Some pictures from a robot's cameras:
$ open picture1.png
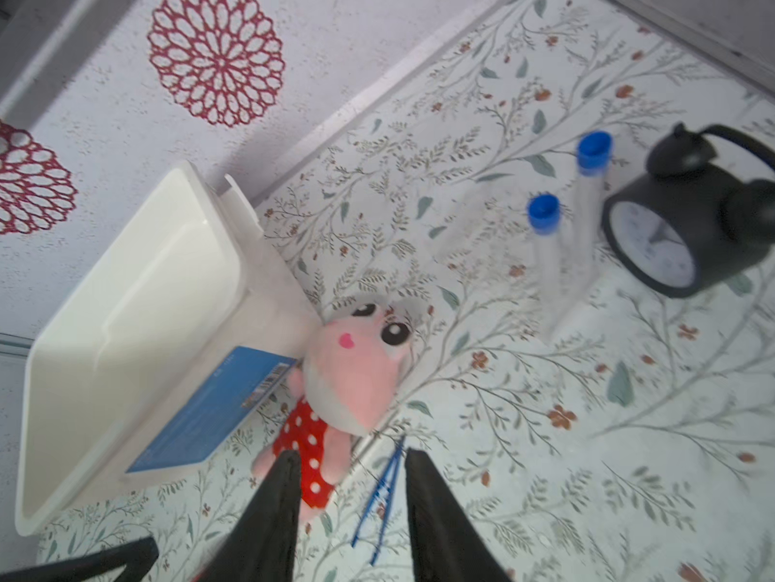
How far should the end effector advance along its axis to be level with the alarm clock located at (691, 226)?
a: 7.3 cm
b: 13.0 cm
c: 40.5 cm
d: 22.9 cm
b
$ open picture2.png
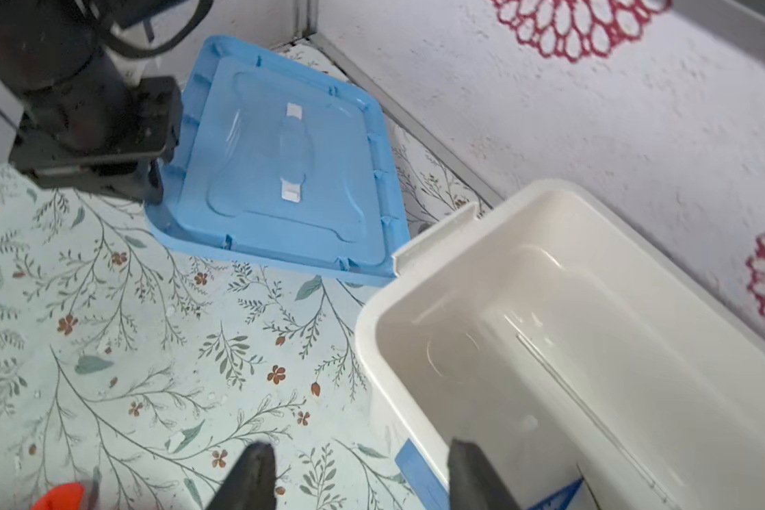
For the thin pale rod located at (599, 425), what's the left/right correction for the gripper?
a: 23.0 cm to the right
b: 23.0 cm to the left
a
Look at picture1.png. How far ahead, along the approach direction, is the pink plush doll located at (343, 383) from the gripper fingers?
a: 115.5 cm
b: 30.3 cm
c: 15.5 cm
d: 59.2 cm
c
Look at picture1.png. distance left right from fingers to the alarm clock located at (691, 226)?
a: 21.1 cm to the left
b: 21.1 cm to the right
b
